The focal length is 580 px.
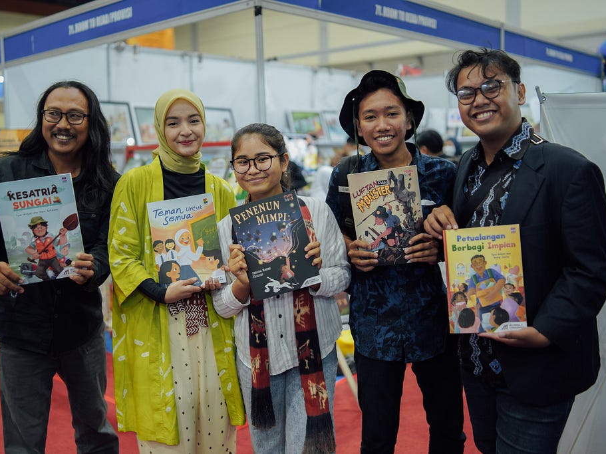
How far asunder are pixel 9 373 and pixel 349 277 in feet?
4.41

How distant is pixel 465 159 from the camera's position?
1.93m

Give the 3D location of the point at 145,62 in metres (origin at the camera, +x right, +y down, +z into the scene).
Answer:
(-1.70, -1.77, 6.20)

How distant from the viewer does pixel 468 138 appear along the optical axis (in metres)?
8.46

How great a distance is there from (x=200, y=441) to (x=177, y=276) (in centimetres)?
62

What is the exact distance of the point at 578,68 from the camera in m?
6.81

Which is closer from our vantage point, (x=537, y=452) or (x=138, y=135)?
(x=537, y=452)

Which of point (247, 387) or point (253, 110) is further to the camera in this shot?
point (253, 110)

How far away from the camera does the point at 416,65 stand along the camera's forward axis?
11484mm

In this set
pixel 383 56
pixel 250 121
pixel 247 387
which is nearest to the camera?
pixel 247 387

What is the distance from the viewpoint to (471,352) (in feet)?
5.89

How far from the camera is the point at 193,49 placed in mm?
14518

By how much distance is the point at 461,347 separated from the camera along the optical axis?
6.02 ft

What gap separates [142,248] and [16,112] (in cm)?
397

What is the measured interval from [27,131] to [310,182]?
2.85 metres

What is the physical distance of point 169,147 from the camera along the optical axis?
2.05 meters

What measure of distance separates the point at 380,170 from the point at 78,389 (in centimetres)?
153

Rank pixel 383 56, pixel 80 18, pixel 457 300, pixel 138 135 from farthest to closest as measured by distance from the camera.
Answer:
pixel 383 56 → pixel 138 135 → pixel 80 18 → pixel 457 300

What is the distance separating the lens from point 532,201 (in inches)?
63.3

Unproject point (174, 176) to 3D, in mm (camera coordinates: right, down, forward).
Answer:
(-465, -183, 2088)

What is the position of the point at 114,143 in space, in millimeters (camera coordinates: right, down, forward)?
(-1867, -831, 5708)

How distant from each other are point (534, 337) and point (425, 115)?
23.6 feet

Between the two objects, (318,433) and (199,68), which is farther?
(199,68)
